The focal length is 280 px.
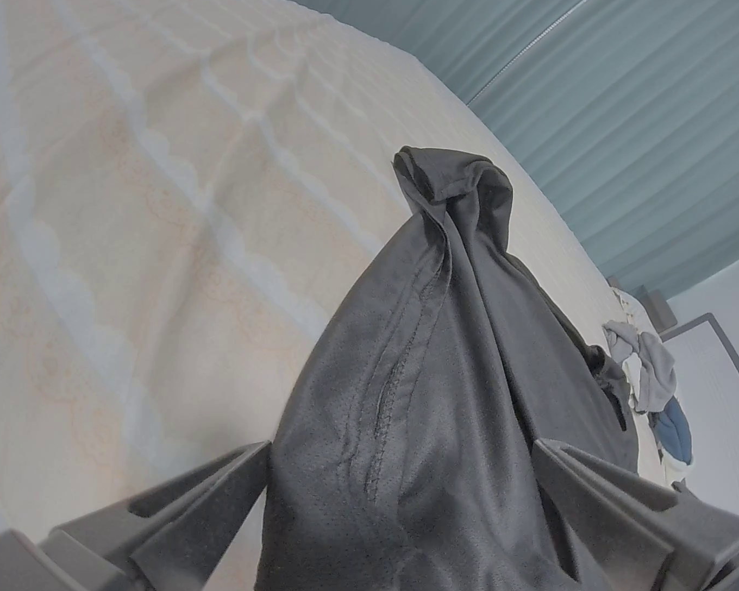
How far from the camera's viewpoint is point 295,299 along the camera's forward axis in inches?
4.97

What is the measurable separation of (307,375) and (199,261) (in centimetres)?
6.4

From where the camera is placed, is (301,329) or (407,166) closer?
(301,329)

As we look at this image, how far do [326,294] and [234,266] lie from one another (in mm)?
44

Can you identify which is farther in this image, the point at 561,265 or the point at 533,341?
the point at 561,265

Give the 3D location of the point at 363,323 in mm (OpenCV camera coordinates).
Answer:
(-3, 13, 136)

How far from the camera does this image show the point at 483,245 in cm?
26.9

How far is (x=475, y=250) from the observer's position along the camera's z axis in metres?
0.252

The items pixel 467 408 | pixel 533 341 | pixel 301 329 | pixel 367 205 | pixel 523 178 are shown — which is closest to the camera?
pixel 301 329

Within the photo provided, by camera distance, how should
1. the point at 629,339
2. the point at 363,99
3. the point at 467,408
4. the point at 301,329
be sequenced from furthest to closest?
the point at 629,339, the point at 363,99, the point at 467,408, the point at 301,329

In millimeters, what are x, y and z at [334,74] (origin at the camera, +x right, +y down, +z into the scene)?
(-50, -279, 305)

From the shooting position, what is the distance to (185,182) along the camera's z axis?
12.2 centimetres

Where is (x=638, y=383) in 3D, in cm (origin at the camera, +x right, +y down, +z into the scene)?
(54.9, 17.7, 40.7)

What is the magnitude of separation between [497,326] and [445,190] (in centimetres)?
12.6

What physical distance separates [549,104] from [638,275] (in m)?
1.177

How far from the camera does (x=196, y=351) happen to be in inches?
3.60

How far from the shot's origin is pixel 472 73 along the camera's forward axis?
1.151 metres

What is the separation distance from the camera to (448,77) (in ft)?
3.988

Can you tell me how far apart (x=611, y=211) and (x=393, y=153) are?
5.212 feet

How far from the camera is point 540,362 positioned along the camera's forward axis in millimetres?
224

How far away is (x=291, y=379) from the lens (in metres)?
0.106

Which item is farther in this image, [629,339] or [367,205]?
[629,339]

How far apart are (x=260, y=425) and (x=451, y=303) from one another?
142 millimetres
